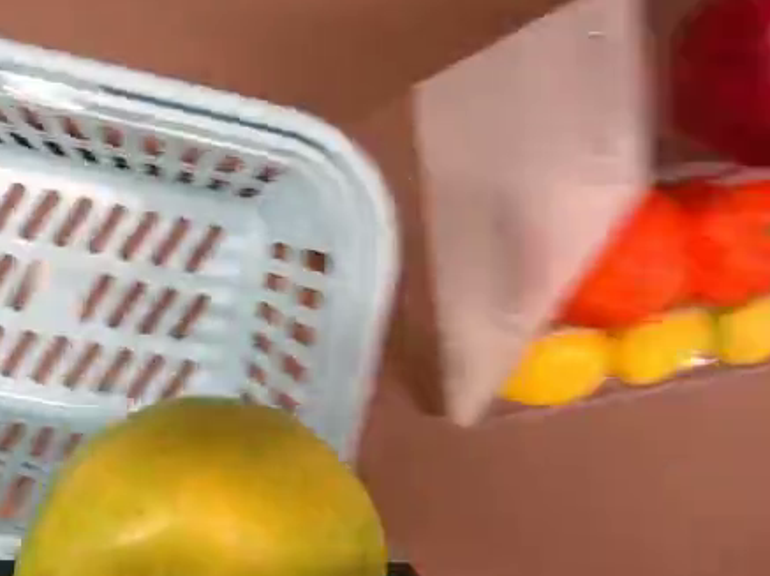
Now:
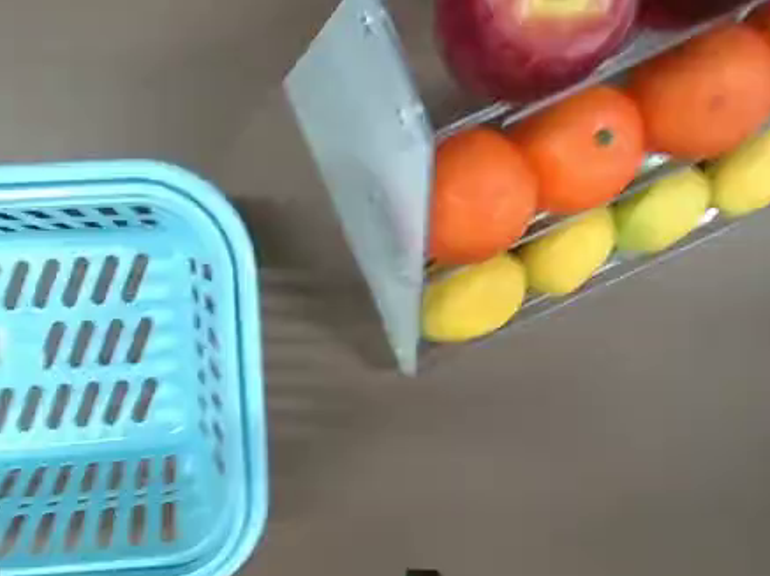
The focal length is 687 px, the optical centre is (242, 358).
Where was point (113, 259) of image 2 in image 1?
[185, 223]
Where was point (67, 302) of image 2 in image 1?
[124, 255]
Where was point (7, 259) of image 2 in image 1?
[71, 192]
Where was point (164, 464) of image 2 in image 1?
hidden
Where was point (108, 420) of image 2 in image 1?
[131, 394]
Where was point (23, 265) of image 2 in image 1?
[87, 202]
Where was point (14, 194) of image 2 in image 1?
[151, 111]
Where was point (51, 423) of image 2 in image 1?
[70, 382]
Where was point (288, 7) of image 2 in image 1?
[442, 10]
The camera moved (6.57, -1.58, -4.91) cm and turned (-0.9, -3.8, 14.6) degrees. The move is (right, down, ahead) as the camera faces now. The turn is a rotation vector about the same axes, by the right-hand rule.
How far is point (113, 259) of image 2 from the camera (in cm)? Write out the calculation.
Match in image 1: (185, 223)
Lens distortion: small
Without the rotation = (185, 223) rotated by (0.9, 3.8, -14.6) degrees = (197, 226)
Shift in x = 197 − 113 = 84 px
Pixels from centre = 197 − 242 = -45 px
Depth = (focal length × move right − pixels from centre × move ahead) ÷ shift = (687 × 6.57 − (-45) × (-4.91)) ÷ 84 = (4513.59 − 220.95) ÷ 84 = 4292.64 ÷ 84 = 51.1 cm
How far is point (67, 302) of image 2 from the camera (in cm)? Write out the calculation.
Match in image 1: (124, 255)
Lens distortion: small
Without the rotation = (124, 255) rotated by (0.9, 3.8, -14.6) degrees = (147, 272)
Shift in x = 147 − 67 = 80 px
Pixels from centre = 147 − 242 = -95 px
Depth = (focal length × move right − pixels from centre × move ahead) ÷ shift = (687 × 6.57 − (-95) × (-4.91)) ÷ 80 = (4513.59 − 466.45) ÷ 80 = 4047.14 ÷ 80 = 50.6 cm
